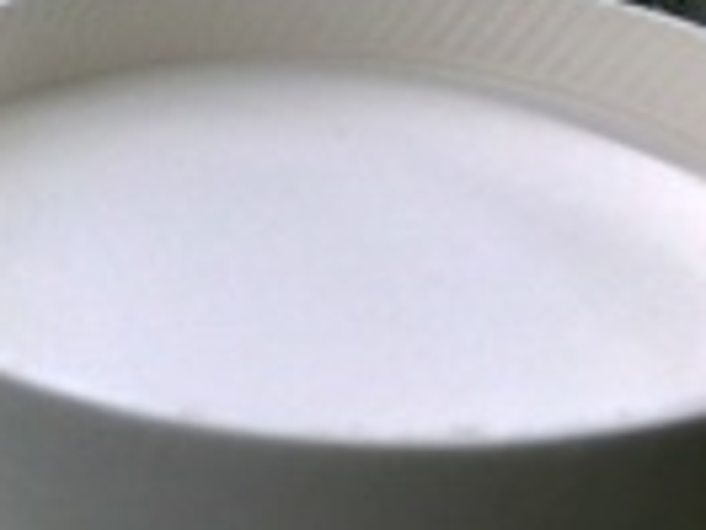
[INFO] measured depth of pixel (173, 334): 7.3 cm
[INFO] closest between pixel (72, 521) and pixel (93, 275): Pixel (72, 521)
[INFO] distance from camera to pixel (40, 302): 7.4 cm
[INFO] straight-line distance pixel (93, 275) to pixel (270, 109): 2.8 cm
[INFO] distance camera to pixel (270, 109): 10.0 cm
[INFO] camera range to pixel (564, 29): 10.3 cm
